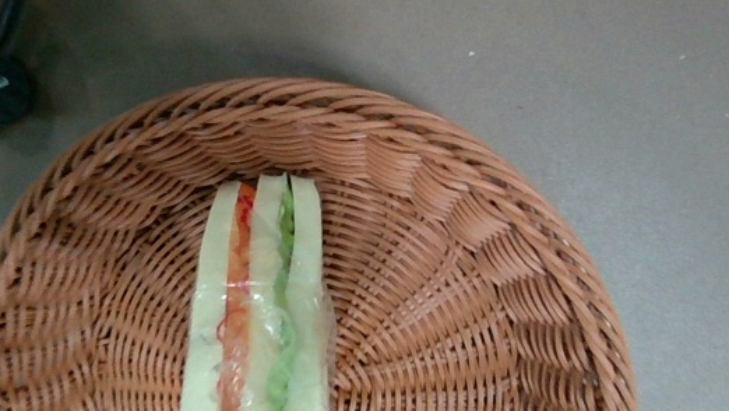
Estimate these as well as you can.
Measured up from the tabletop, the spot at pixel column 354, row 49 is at 0 cm.
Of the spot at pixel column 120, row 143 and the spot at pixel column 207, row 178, the spot at pixel column 120, row 143 is higher.
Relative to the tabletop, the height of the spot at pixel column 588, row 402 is 4 cm.
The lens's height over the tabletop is 26 cm.
